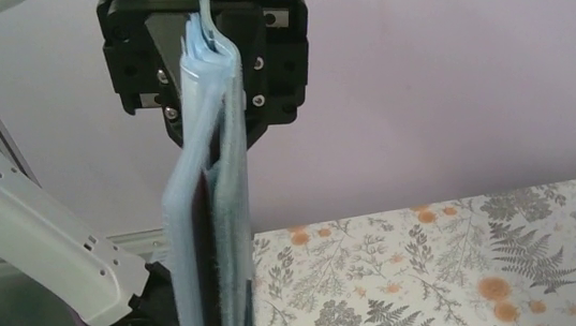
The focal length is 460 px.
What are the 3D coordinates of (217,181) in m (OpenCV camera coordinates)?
(-0.014, 0.004, 0.100)

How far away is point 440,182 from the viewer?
0.759 meters

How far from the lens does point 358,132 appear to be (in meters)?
0.718

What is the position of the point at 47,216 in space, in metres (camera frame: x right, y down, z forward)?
(-0.204, 0.047, 0.422)

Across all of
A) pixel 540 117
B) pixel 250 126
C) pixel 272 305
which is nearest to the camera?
pixel 250 126

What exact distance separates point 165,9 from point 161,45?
1.9 cm

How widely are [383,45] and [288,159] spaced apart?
228 mm

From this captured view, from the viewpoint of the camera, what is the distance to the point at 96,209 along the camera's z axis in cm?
80.5

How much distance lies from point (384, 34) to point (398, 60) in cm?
4.3

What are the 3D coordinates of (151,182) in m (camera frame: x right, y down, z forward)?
(-0.216, 0.033, 0.779)

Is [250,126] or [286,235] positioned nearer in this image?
[250,126]

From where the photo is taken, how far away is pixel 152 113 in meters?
0.718

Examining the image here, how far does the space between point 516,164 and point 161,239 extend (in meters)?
0.613

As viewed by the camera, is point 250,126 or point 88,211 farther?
point 88,211

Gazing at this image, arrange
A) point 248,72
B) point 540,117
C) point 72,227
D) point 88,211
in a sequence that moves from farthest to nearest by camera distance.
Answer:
point 88,211
point 540,117
point 72,227
point 248,72

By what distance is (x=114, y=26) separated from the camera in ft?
0.747

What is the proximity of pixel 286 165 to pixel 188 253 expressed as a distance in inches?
25.99

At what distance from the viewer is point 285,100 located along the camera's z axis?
0.257 m

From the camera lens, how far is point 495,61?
65.8cm

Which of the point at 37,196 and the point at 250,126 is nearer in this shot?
the point at 250,126

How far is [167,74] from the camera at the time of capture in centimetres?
22.4

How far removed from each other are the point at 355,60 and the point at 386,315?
0.355m

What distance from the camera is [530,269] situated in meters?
0.568
